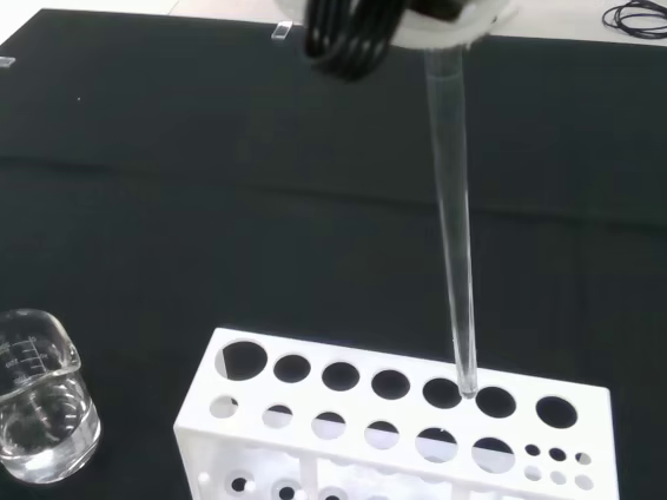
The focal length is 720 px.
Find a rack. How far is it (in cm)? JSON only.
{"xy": [394, 406], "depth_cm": 39.7}
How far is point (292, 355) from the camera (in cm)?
43.8
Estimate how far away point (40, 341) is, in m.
0.465
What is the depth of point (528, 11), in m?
2.584
